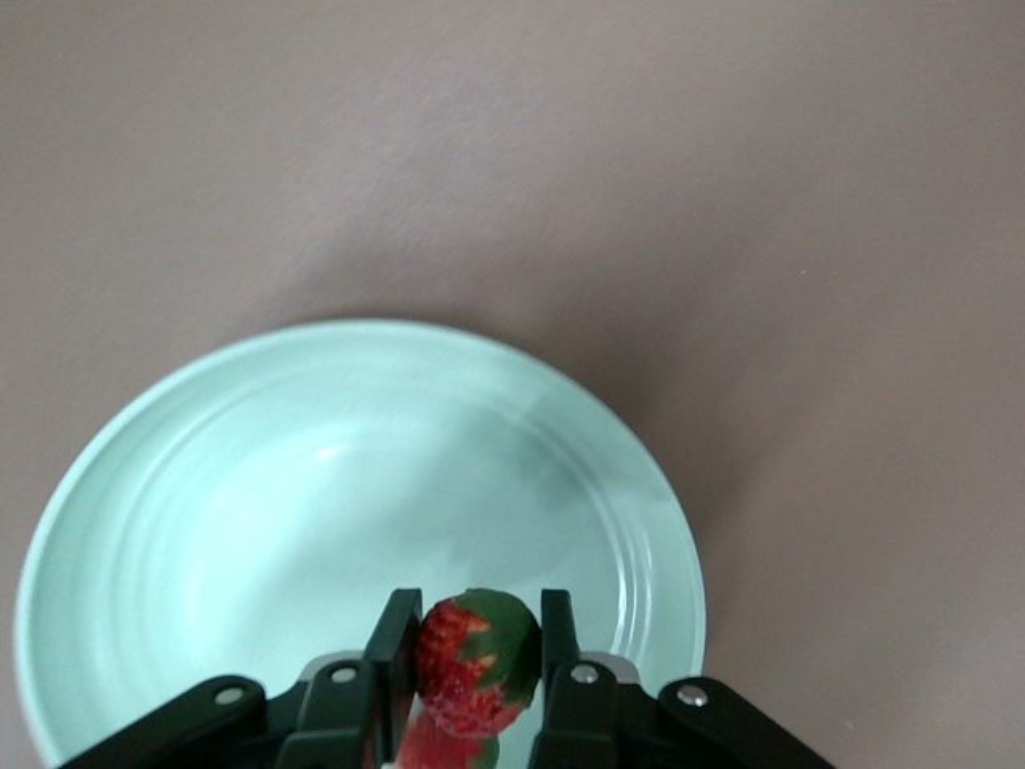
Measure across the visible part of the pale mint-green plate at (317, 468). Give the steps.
Actual size ~ 17.9 cm
Opposite edges: (26, 563), (666, 484)
Size in pixels = sqrt((666 - 26)**2 + (563 - 484)**2) = 645 px
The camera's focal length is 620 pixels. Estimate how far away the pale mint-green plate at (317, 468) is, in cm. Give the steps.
Distance = focal length * actual size / size in pixels = 620 * 17.9 / 645 = 17.2 cm
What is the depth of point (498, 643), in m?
0.137
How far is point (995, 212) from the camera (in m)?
0.199
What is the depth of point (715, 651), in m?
0.219
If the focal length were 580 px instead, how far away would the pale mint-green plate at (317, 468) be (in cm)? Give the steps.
Distance = focal length * actual size / size in pixels = 580 * 17.9 / 645 = 16.1 cm
